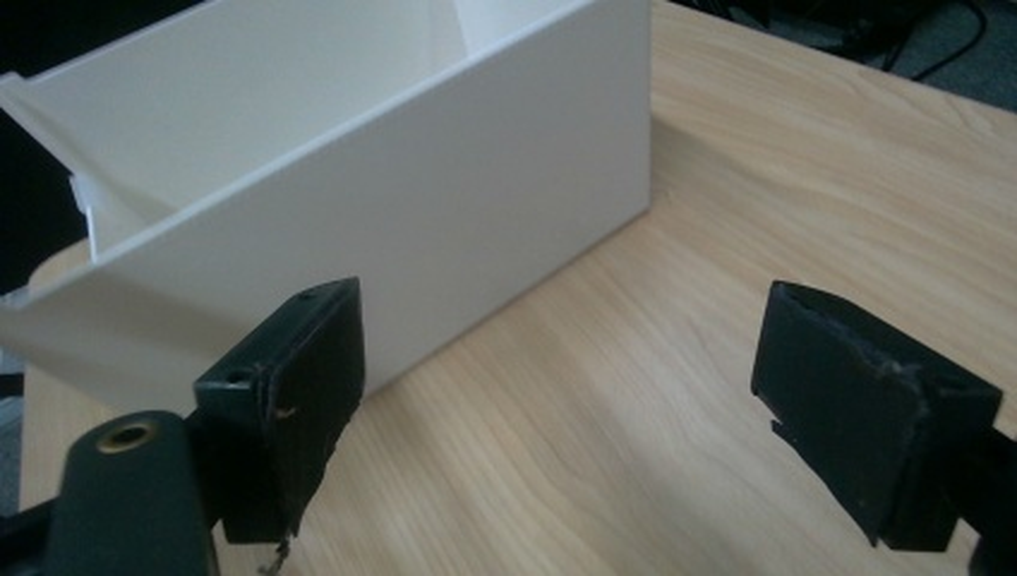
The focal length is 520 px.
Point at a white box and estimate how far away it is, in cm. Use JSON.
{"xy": [380, 150], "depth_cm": 19.9}
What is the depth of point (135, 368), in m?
0.20
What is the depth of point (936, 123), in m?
0.32
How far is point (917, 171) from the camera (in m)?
0.30
